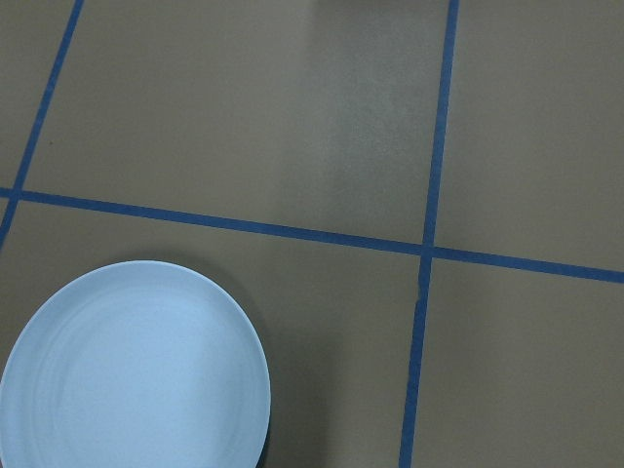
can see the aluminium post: no
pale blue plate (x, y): (131, 375)
